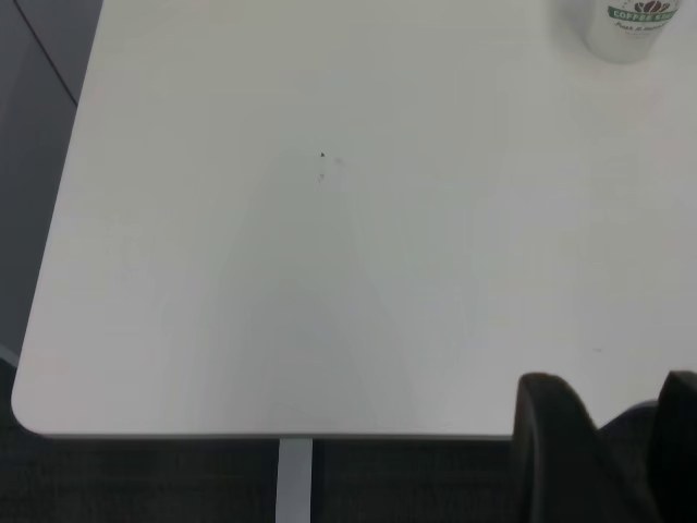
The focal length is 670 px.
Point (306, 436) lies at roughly 0.464 m from the camera.
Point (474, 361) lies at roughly 0.481 m from the camera.
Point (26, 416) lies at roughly 0.471 m from the camera.
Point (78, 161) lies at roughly 0.563 m from the camera.
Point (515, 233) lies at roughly 0.525 m from the camera.
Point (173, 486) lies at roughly 1.267 m from the camera.
